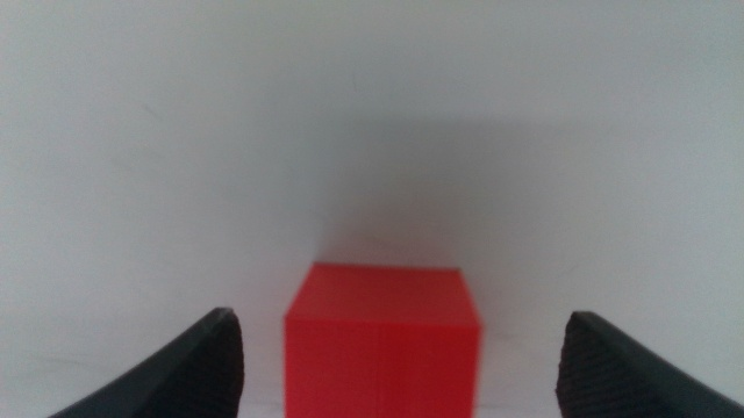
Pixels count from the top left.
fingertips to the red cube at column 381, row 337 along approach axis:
2cm
